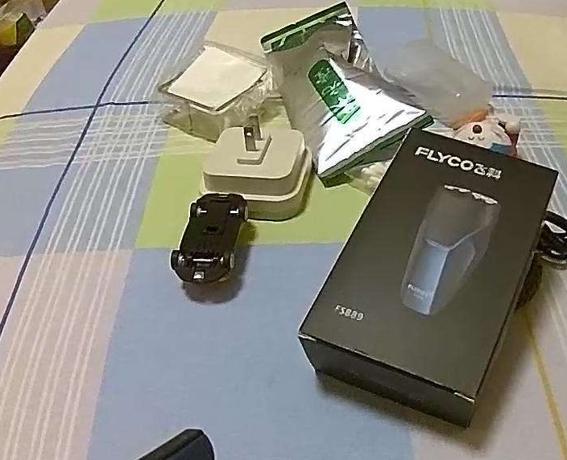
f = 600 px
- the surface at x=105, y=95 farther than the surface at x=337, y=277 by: 9.3 in
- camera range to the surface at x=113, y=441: 10.3 in
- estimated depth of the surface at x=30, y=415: 10.8 in
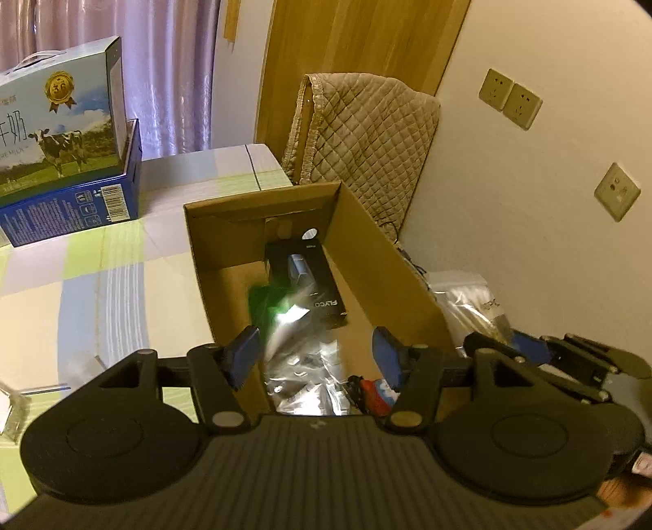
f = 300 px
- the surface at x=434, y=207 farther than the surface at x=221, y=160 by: 10.4 in
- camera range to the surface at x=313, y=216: 16.7 in
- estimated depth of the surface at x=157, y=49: 36.6 in
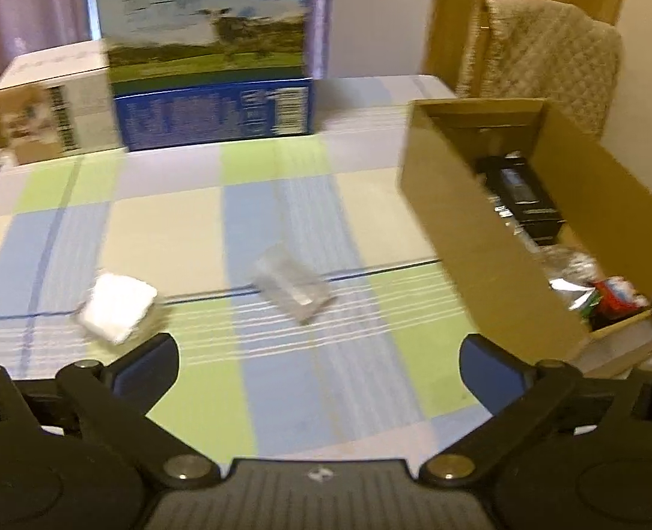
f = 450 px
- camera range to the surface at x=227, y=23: 19.5 in
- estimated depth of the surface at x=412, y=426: 14.1 in
